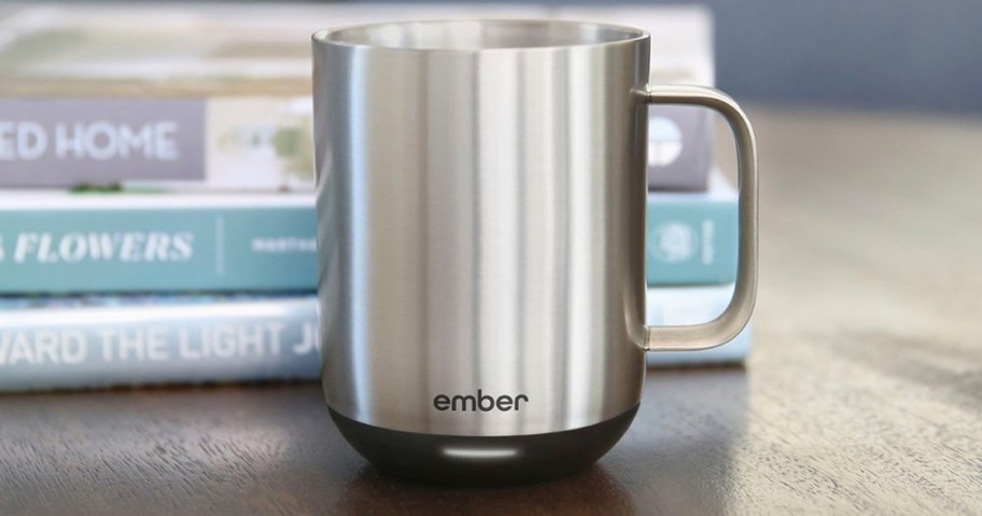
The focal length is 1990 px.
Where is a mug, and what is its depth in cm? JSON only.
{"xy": [493, 240], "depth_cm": 45.0}
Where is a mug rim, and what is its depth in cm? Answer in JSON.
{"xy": [366, 28], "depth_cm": 48.8}
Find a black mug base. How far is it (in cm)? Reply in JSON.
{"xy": [484, 452], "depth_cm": 46.2}
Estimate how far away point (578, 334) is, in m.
0.460
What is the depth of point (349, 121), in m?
0.457
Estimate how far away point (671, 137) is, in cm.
57.6
